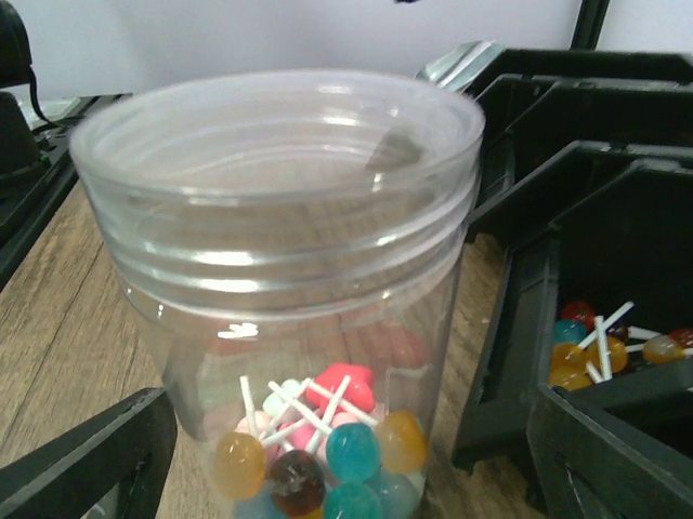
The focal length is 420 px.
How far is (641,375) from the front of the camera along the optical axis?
3.50 inches

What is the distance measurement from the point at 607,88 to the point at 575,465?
256 mm

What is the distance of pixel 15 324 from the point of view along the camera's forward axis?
213 mm

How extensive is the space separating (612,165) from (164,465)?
0.618 ft

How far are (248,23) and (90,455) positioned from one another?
2.105 feet

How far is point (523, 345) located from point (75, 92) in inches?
26.94

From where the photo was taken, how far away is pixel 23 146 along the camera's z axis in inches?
12.93

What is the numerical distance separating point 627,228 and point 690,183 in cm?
2.6

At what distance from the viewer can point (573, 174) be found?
0.180 metres

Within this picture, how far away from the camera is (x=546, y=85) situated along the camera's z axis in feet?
0.881

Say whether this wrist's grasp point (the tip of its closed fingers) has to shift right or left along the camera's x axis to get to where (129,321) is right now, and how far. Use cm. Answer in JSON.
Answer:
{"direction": "left", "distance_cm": 11.0}

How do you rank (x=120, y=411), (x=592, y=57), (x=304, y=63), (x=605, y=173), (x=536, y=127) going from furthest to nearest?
(x=304, y=63), (x=592, y=57), (x=536, y=127), (x=605, y=173), (x=120, y=411)

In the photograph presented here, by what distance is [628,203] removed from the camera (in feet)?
0.541

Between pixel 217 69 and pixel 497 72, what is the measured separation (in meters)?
0.416

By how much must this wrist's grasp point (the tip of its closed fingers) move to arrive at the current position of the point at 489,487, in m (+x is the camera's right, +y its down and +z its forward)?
(0.047, 0.042, 0.046)

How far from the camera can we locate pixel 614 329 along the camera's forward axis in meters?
0.178

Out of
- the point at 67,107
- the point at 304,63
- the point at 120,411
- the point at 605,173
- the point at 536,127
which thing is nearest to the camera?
the point at 120,411

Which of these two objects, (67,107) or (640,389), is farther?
(67,107)

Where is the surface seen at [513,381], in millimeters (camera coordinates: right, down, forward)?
(50, 36, 124)

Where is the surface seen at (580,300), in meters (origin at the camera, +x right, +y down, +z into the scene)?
(0.110, 0.019, 0.195)

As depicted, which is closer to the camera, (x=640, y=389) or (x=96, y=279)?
(x=640, y=389)

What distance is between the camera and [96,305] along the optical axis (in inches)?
8.80

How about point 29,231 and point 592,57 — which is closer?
point 29,231

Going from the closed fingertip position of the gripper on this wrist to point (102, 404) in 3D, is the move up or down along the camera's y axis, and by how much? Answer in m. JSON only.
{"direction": "down", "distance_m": 0.025}

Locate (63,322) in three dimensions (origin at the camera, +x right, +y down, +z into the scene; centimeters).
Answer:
(-14.3, 3.2, 21.3)

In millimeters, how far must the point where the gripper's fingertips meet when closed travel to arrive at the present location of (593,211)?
138

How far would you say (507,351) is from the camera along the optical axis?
14.0cm
